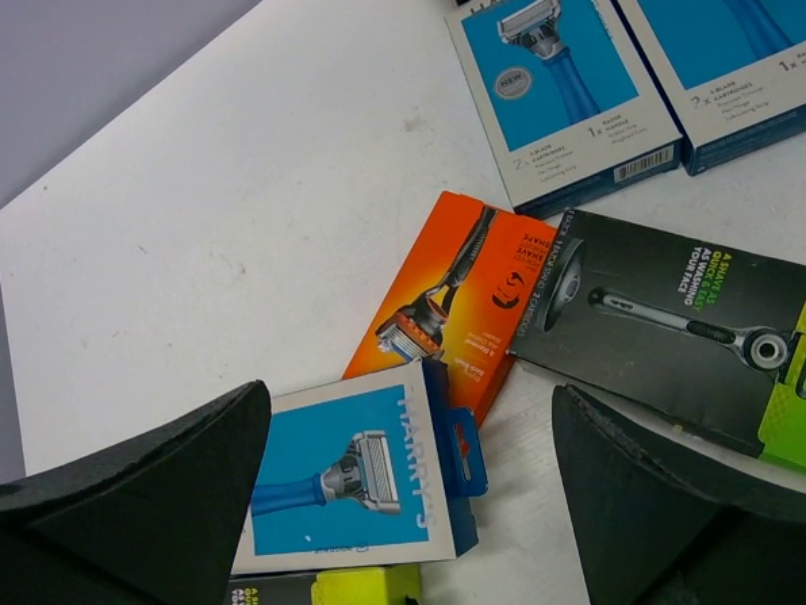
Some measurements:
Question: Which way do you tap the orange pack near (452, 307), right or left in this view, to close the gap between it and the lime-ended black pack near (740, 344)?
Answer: Right

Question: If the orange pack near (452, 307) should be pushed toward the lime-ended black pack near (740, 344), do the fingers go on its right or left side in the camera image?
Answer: Left

